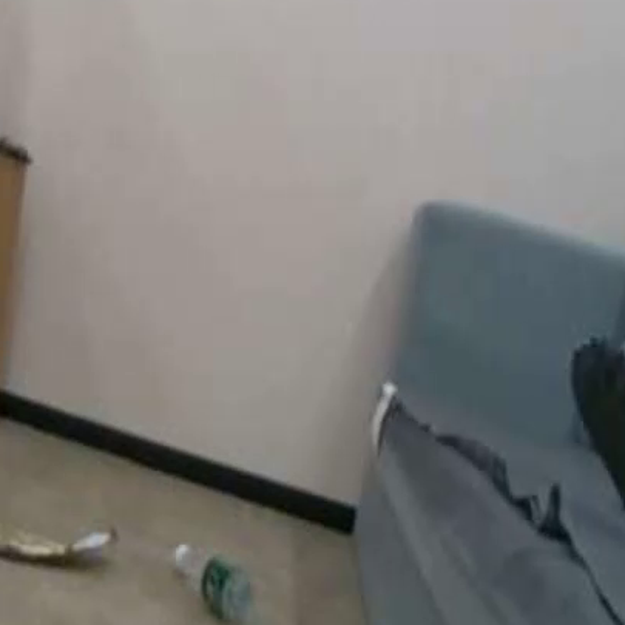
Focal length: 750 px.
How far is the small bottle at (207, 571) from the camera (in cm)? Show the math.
True span ≈ 16.1 cm
Endpoints: (180, 545), (247, 611)
Apparent span = √((247 − 180)² + (611 − 545)²) = 94 px
Depth = focal length × true span / apparent span = 750 × 16.1 / 94 = 128.5 cm
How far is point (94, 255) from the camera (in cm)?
171.8
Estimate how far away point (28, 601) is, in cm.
106.5
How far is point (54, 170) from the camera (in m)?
1.711
